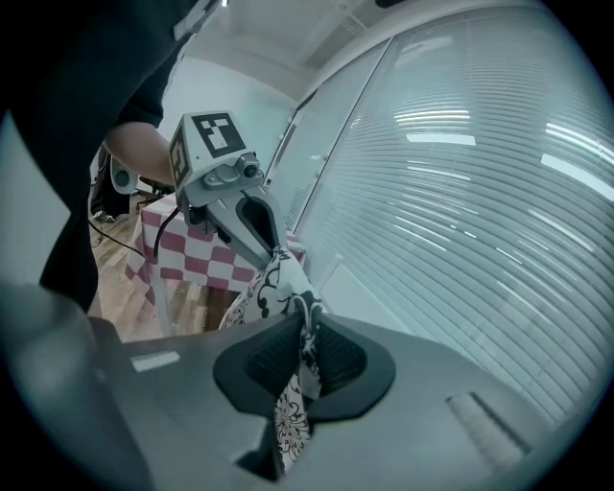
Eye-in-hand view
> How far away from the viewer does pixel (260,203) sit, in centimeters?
17.5
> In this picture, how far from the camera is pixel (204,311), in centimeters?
85.0
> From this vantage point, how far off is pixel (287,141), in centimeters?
209.4
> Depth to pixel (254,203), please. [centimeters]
17.3
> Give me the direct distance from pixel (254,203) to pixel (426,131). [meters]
0.499
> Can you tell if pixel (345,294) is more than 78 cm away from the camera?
Nope.
